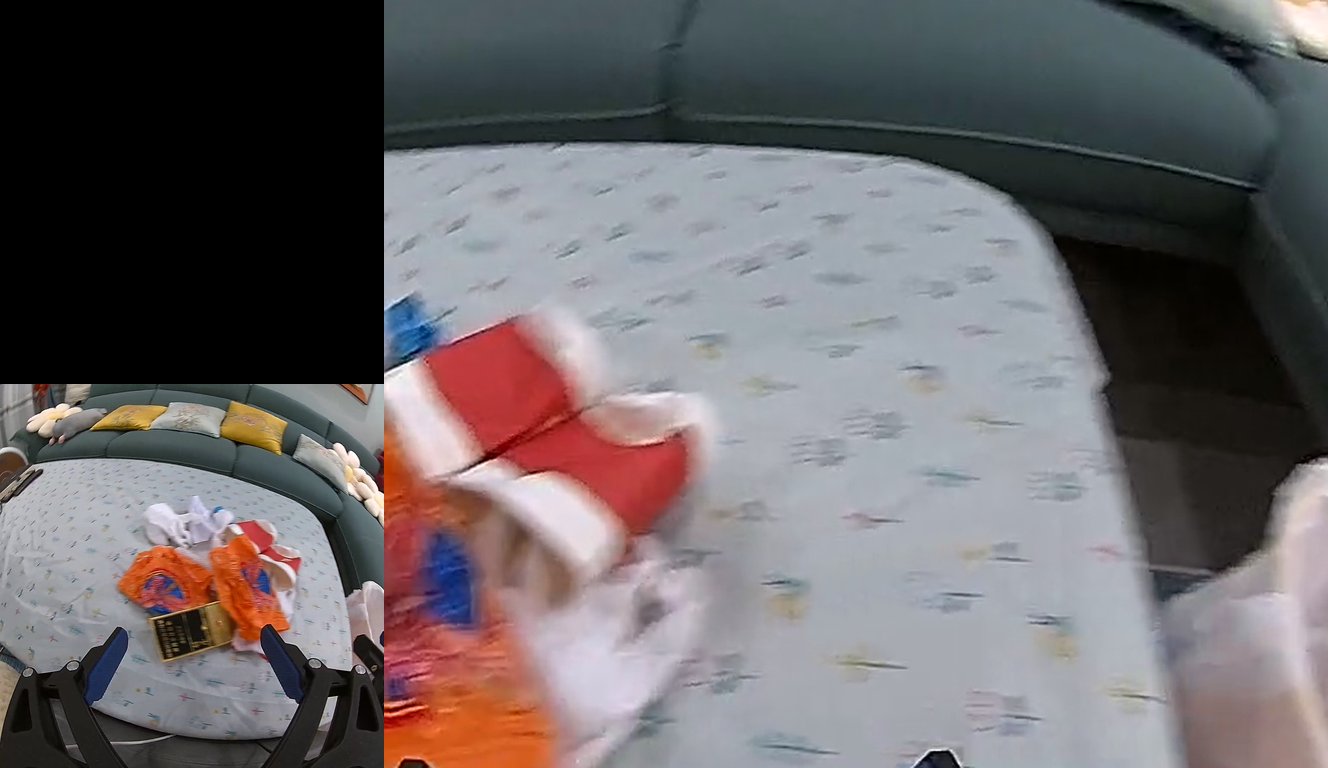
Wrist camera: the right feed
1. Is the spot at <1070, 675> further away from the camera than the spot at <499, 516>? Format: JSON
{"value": true}
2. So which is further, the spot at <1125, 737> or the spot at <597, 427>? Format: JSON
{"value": "spot at <597, 427>"}
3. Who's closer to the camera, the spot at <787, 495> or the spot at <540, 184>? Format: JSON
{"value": "spot at <787, 495>"}
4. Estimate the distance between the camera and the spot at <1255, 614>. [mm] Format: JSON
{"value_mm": 285}
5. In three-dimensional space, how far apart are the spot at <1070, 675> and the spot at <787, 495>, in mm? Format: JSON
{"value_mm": 124}
